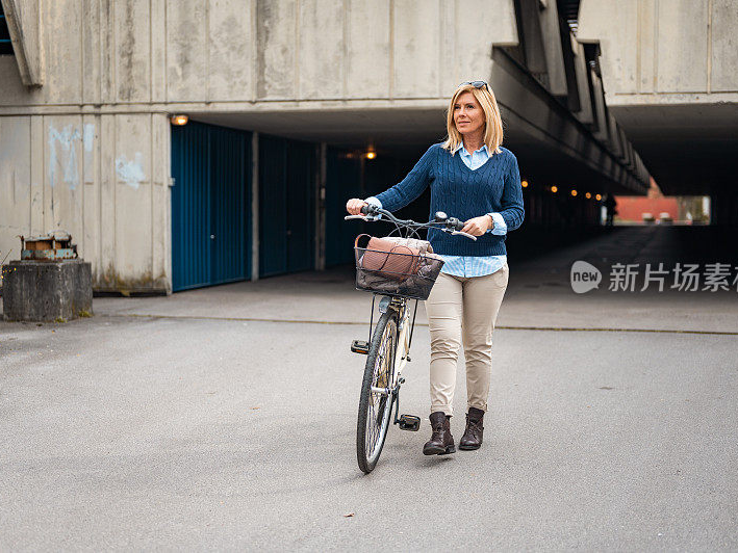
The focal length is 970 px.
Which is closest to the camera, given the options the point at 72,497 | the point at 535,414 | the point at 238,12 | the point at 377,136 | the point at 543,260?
the point at 72,497

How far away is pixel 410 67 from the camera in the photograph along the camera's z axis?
533 inches

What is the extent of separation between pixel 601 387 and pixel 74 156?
1003 cm

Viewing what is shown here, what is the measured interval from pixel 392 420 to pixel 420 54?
8.50m

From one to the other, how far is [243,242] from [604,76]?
7.80 meters

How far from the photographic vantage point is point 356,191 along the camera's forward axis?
24.1 meters

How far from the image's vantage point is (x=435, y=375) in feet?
17.0

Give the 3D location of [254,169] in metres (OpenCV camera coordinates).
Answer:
(-2.14, -1.99, 18.05)

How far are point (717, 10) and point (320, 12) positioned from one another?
5434 millimetres

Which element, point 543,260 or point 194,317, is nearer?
point 194,317

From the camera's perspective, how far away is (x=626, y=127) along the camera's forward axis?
15.8 m

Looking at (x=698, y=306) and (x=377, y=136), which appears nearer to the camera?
(x=698, y=306)

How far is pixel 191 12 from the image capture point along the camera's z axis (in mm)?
14351

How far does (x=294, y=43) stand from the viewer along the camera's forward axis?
553 inches

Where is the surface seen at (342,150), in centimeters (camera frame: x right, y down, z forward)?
(-61, -297, 2272)

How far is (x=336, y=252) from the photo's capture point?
2306cm

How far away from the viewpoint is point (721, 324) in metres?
11.2

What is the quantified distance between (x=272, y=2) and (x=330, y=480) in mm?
10576

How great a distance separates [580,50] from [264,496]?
21994mm

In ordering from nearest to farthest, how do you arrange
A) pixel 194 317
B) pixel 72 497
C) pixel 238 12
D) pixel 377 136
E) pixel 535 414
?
1. pixel 72 497
2. pixel 535 414
3. pixel 194 317
4. pixel 238 12
5. pixel 377 136

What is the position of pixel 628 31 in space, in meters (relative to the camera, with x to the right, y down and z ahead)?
(3.37, -3.19, 12.50)

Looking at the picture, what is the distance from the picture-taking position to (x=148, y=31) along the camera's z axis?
1449 cm

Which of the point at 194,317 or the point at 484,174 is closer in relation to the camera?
the point at 484,174
